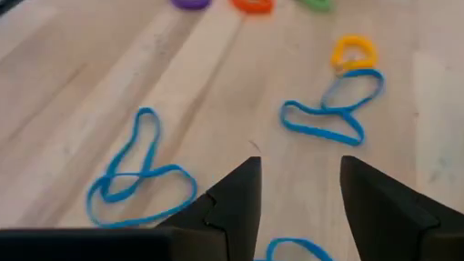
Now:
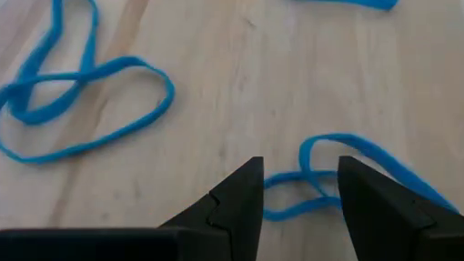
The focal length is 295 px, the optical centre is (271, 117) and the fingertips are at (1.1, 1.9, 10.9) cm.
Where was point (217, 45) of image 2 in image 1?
[230, 160]
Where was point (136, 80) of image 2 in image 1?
[174, 181]
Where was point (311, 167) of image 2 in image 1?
[273, 259]
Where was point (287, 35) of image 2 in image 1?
[278, 157]
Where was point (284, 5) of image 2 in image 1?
[281, 133]
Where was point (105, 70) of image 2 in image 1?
[156, 172]
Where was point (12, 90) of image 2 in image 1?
[102, 180]
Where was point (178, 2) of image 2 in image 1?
[211, 125]
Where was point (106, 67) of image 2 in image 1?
[157, 170]
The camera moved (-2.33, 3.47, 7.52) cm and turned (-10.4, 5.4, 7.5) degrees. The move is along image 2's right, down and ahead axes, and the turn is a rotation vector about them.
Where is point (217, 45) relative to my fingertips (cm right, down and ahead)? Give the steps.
Same point in image 1: (230, 160)
Lens distortion: small
With the camera's turn undone = (230, 160) rotated by (10.4, -5.4, -7.5) degrees = (204, 113)
Parallax in y = 113 - 45 = 68 px
Pixels from centre = 113 - 117 = -4 px
Depth = (focal length × move down - pixels from centre × move ahead) / parallax = (295 × 3.47 - (-4) × 7.52) / 68 = (1023.65 - (-30.08)) / 68 = 1053.73 / 68 = 15.5 cm
Right of the camera = (x - centre x) × depth / focal length = (217 - 271) × 15.5 / 295 = -2.8 cm
Down from the camera = (y - centre y) × depth / focal length = (45 - 117) × 15.5 / 295 = -3.8 cm
Offset = (right, down, depth) - fingertips = (-2.8, -3.8, 15.5) - (1.1, 1.9, 10.9) = (-3.9, -5.7, 4.6) cm
Between the fingers? no
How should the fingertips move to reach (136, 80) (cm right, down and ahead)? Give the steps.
Same point in image 1: (174, 181)
Lens distortion: small
With the camera's turn undone = (174, 181) rotated by (10.4, -5.4, -7.5) degrees = (151, 142)
Parallax in y = 142 - 80 = 62 px
Pixels from centre = 142 - 117 = 25 px
Depth = (focal length × move down - pixels from centre × move ahead) / parallax = (295 × 3.47 - 25 × 7.52) / 62 = (1023.65 - 188) / 62 = 835.65 / 62 = 13.5 cm
Right of the camera = (x - centre x) × depth / focal length = (136 - 271) × 13.5 / 295 = -6.2 cm
Down from the camera = (y - centre y) × depth / focal length = (80 - 117) × 13.5 / 295 = -1.7 cm
Offset = (right, down, depth) - fingertips = (-6.2, -1.7, 13.5) - (1.1, 1.9, 10.9) = (-7.3, -3.6, 2.6) cm
Between the fingers? no
